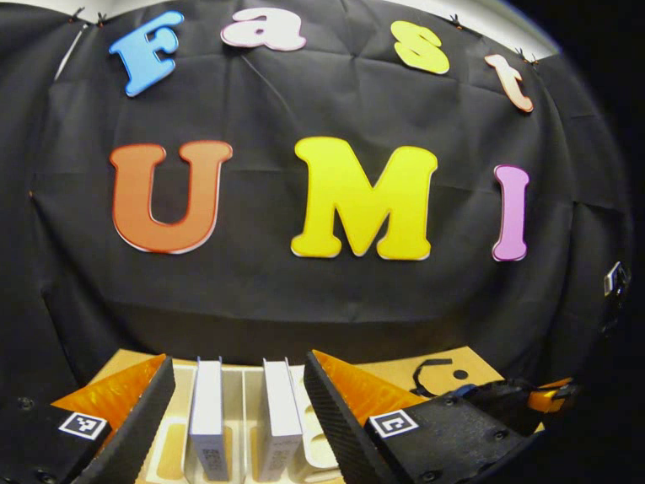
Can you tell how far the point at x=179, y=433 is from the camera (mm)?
The depth of the point at x=179, y=433 is 294 mm.
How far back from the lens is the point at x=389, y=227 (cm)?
The point at x=389, y=227 has a depth from the camera of 57.1 cm.
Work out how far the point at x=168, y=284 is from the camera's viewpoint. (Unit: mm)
The point at x=168, y=284 sits 490 mm from the camera.
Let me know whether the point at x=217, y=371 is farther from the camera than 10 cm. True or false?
true
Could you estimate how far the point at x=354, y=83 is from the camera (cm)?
Measured from the camera, the point at x=354, y=83 is 51.0 cm away.
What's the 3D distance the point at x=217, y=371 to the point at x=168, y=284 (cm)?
A string stretched from the point at x=217, y=371 to the point at x=168, y=284 would measure 32.3 cm.
